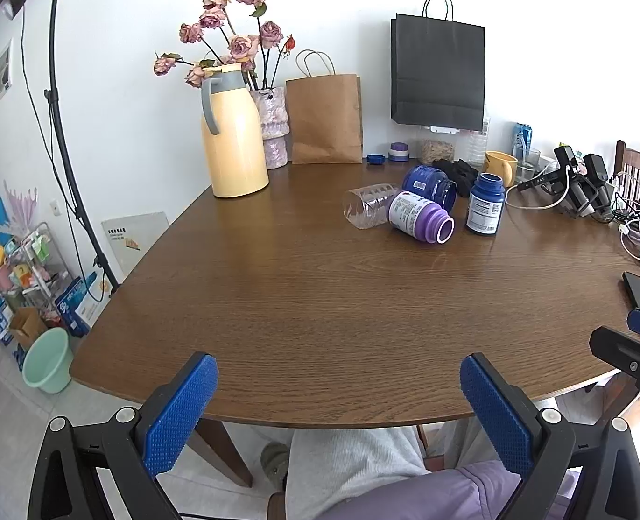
Less than 92 cm from the camera: is that where the upright blue bottle at <485, 203> is? Return a boolean. Answer: true
what is distance of pixel <359, 73> to the camera
Answer in a sentence. Answer: The distance between the lens and pixel <359, 73> is 69.3 cm.
Hey, which is nearer the camera, the dark blue jar at <429, 190> or the yellow thermos jug at <232, 135>? Answer in a sentence. Answer: Comparing the dark blue jar at <429, 190> with the yellow thermos jug at <232, 135>, the nearer to the camera is the dark blue jar.
